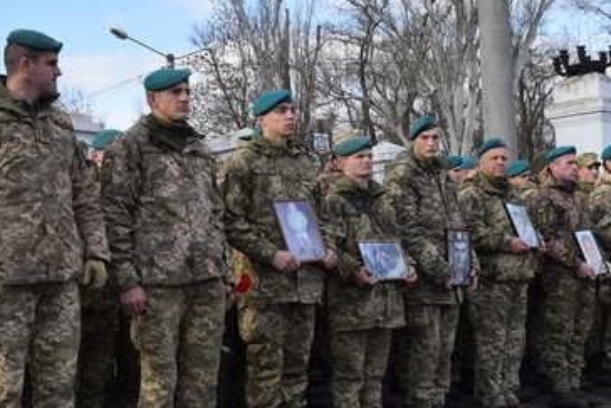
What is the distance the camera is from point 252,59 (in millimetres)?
31247

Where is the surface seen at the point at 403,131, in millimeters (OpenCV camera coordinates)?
(3437, -2512, 35753)

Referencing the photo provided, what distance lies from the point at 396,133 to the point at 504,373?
27703mm

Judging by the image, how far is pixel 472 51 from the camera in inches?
1158

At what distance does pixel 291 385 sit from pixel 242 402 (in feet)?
5.86

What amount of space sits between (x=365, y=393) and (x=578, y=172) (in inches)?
132

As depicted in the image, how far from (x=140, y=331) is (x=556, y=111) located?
1222cm

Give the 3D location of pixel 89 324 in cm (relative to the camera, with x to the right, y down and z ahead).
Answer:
(-143, 81, 690)

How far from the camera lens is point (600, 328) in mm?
10093

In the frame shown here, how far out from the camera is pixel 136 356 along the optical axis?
7213 millimetres

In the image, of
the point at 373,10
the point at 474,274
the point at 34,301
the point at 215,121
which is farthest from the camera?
the point at 215,121

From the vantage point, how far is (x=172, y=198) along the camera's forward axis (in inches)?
230

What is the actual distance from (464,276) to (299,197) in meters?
1.64

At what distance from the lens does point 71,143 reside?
5.47 meters

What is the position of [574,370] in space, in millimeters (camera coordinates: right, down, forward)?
(2395, 1476, 8952)

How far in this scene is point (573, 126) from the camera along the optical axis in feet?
53.6

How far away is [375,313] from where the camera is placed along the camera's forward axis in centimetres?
688

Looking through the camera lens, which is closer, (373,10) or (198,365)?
(198,365)

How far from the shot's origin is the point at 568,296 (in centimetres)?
873

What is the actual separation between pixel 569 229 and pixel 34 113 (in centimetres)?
506

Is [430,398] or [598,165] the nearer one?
[430,398]

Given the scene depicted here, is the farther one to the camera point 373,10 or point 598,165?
point 373,10

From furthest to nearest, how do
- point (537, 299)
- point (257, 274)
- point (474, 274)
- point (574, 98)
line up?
point (574, 98) > point (537, 299) > point (474, 274) > point (257, 274)
